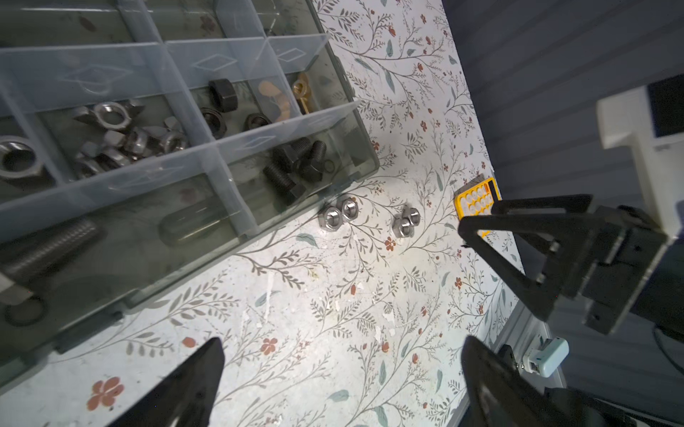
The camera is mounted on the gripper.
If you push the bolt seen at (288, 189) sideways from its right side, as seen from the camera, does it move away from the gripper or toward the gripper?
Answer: away from the gripper
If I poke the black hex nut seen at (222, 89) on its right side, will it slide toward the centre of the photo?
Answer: no
